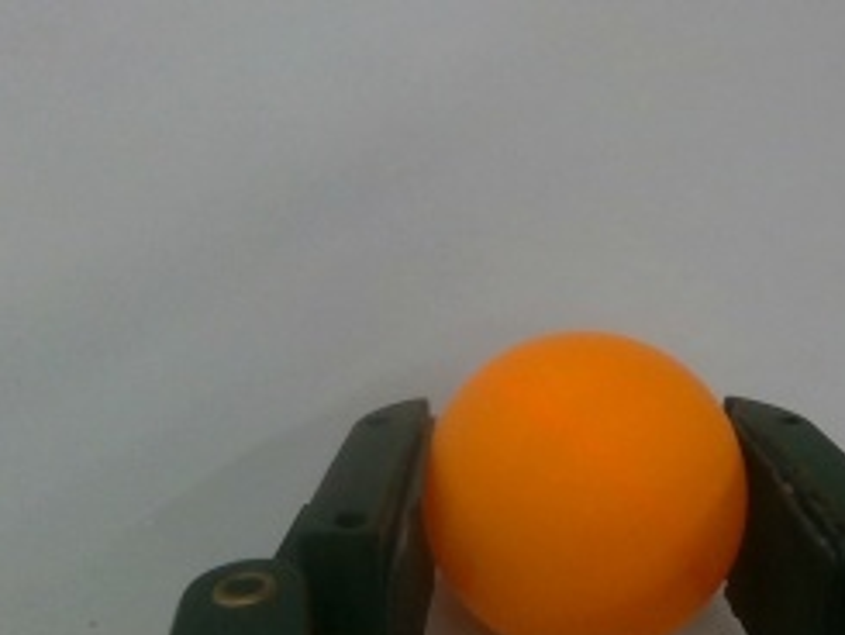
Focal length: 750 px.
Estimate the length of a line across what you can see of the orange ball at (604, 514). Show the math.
Real size ~ 3.3 cm
Edge pixels: (470, 381), (700, 610)
Apparent size = sqrt((700 - 470)**2 + (610 - 381)**2) = 325 px
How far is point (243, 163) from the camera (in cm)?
14.3
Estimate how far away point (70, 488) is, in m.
0.112
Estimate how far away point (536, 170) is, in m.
0.150
